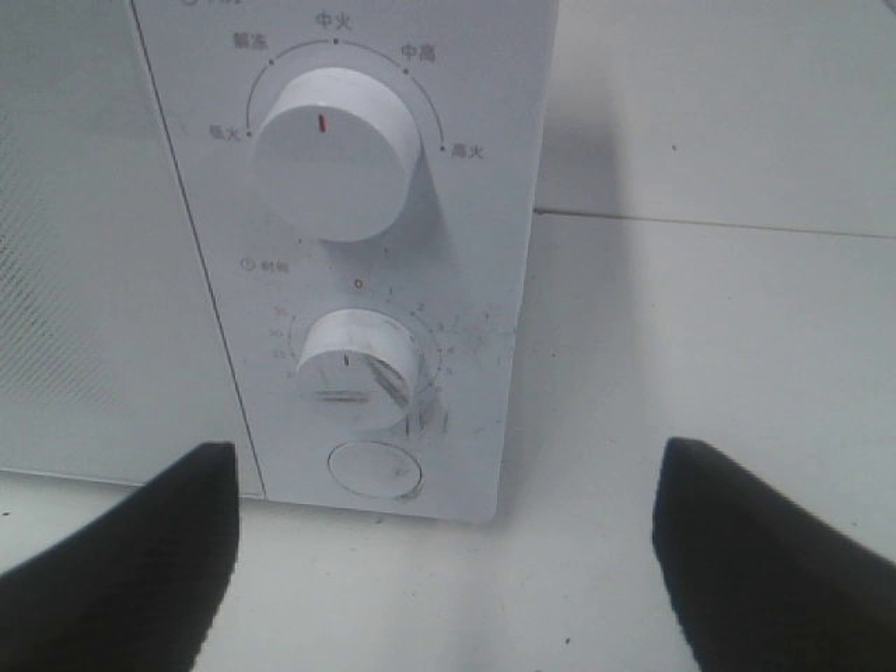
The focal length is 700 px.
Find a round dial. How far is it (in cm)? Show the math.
Pixel: (338, 140)
Endpoints: (298, 227), (379, 83)
Span in the image = √((379 − 298)² + (227 − 83)²) = 165 px
Real span ≈ 3.9 cm
Depth = focal length × real span ÷ span in the image = 700 × 3.9 ÷ 165 = 16.5 cm
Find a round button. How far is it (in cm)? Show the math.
Pixel: (378, 469)
Endpoints: (331, 470), (420, 470)
Span in the image = 420 − 331 = 89 px
Real span ≈ 3.4 cm
Depth = focal length × real span ÷ span in the image = 700 × 3.4 ÷ 89 = 26.7 cm
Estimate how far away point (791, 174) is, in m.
0.517
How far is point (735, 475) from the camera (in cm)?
10.2
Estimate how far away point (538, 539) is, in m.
0.294
